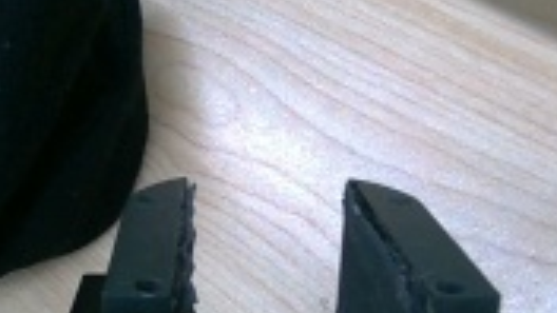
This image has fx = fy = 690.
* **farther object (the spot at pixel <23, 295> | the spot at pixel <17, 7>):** the spot at pixel <23, 295>
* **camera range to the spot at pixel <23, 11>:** 13.1 centimetres
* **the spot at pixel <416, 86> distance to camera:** 15.5 centimetres
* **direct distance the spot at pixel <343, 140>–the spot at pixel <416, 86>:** 2.0 centimetres
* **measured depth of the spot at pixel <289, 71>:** 16.3 centimetres
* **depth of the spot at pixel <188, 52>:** 17.1 centimetres
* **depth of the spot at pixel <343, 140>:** 15.4 centimetres
